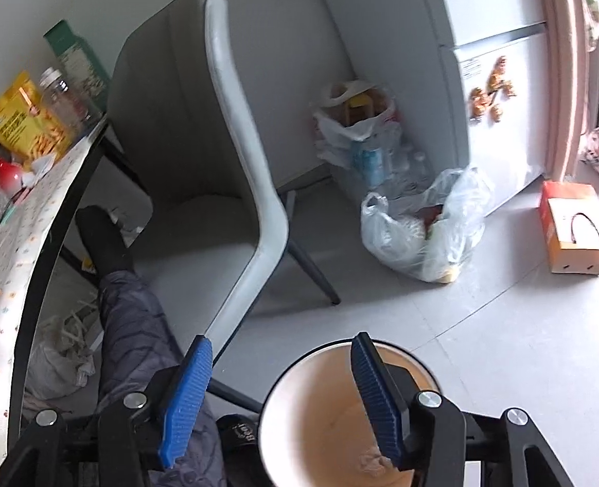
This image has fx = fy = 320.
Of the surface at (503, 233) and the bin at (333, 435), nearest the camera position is the bin at (333, 435).
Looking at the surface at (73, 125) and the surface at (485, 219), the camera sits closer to the surface at (73, 125).
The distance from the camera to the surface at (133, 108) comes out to 61.6 centimeters.
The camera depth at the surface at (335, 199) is 118.5 centimeters.
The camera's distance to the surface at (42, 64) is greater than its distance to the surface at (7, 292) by 42.3 centimeters.
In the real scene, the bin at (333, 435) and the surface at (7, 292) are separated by 55.3 centimeters, point to point.
